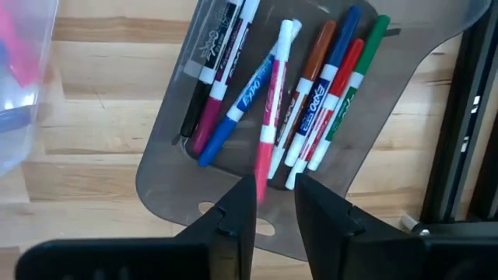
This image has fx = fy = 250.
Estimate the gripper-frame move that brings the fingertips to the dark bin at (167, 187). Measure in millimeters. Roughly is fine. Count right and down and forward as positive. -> [-88, 65, 103]
